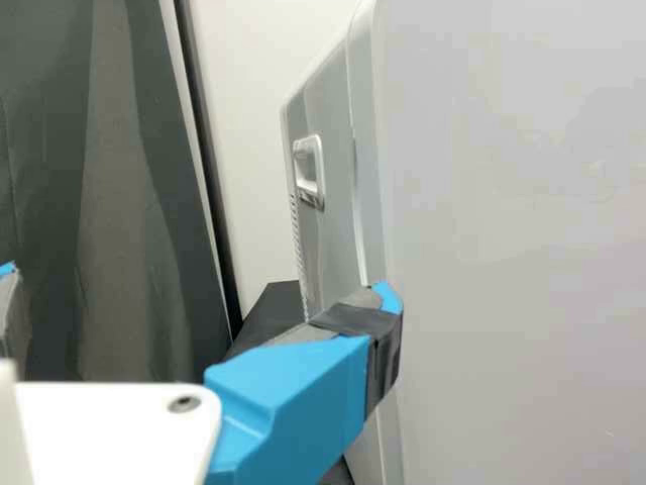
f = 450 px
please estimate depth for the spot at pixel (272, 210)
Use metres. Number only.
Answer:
1.49
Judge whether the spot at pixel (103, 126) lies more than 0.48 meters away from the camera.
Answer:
yes
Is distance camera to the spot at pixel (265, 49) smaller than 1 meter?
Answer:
no
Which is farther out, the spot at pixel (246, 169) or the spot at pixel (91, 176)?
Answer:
spot at pixel (246, 169)
